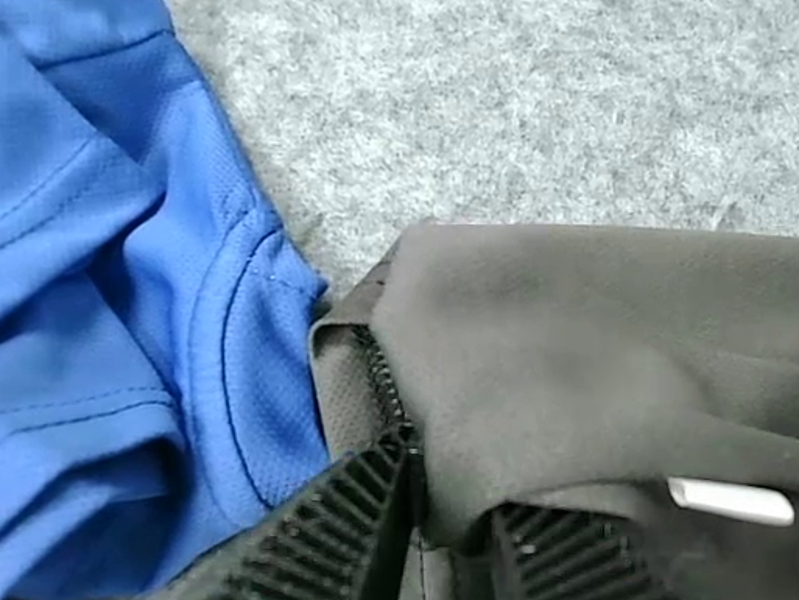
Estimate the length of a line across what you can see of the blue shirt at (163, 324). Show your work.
Physical size: about 13.6 cm
Endpoints: (163, 5), (163, 582)
Apparent size = 582 - 5 = 577 px
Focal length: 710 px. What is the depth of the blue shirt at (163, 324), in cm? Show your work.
Depth = focal length * physical size / apparent size = 710 * 13.6 / 577 = 16.7 cm
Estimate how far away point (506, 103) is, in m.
0.187
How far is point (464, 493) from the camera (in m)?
0.112
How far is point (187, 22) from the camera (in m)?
0.199
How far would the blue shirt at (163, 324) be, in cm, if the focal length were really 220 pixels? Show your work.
Depth = focal length * physical size / apparent size = 220 * 13.6 / 577 = 5.2 cm
